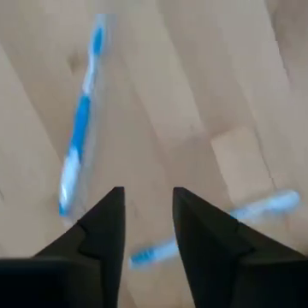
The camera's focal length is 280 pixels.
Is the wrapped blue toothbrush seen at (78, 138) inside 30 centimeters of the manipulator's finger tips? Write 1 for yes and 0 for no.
1
